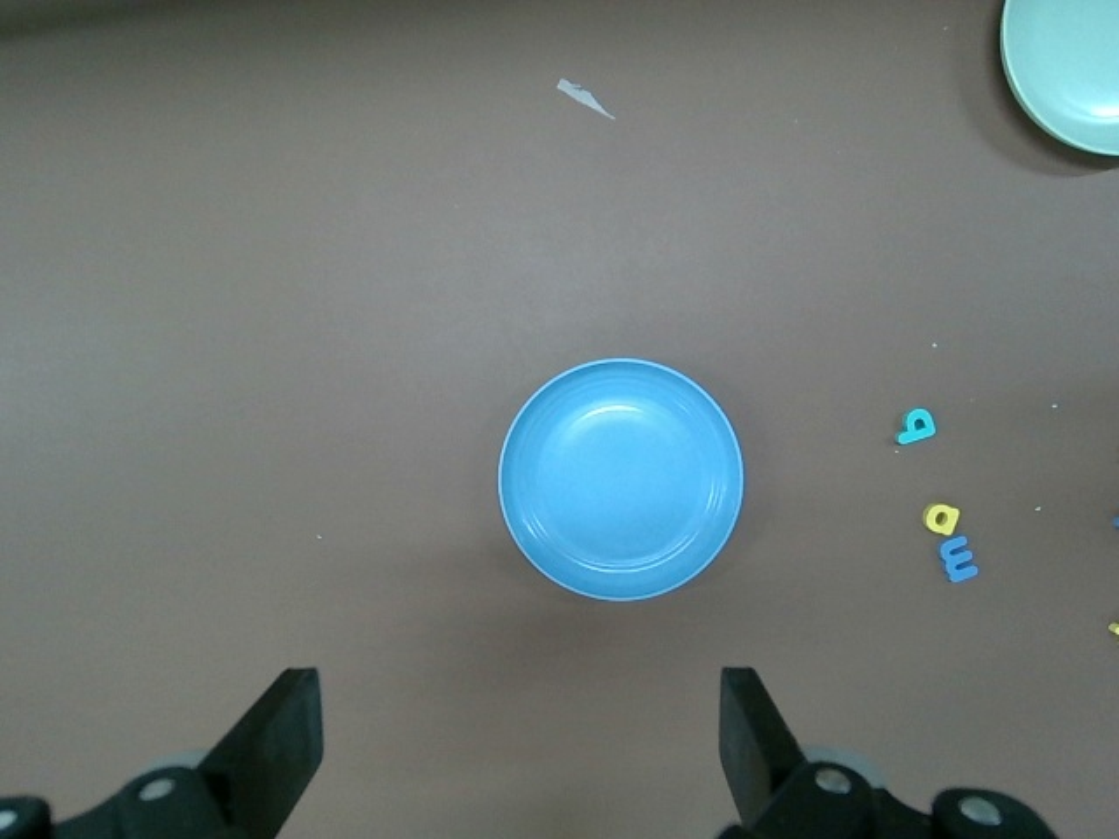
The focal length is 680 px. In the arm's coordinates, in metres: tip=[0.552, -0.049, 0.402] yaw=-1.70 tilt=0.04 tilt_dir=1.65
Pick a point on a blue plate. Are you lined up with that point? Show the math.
Blue plate: pixel (619, 479)
Spot straight below the gripper: (571, 455)
Gap right in the image ~ 0.040 m
Gap up in the image ~ -0.020 m
Image right, in the arm's axes = (cos(yaw), sin(yaw)) = (cos(-1.70), sin(-1.70)) = (-0.129, -0.992)
Image up, in the arm's axes = (-sin(yaw), cos(yaw)) = (0.992, -0.129)
Move = gap right * image right + gap up * image up = 0.040 * (-0.129, -0.992) + (-0.020) * (0.992, -0.129) = (-0.025, -0.037) m
Goal = tip + move = (0.552, -0.049) + (-0.025, -0.037) = (0.527, -0.086) m
Distance to move = sqrt((-0.025)**2 + (-0.037)**2) = 0.045 m
Lined up (within 0.02 m)? 0.045 >= 0.02, so no
